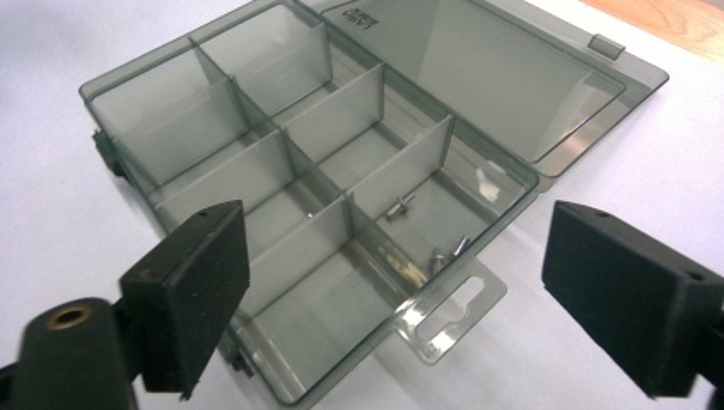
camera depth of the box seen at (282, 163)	18.7cm
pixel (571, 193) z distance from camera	19.4cm
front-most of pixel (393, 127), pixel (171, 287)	pixel (171, 287)
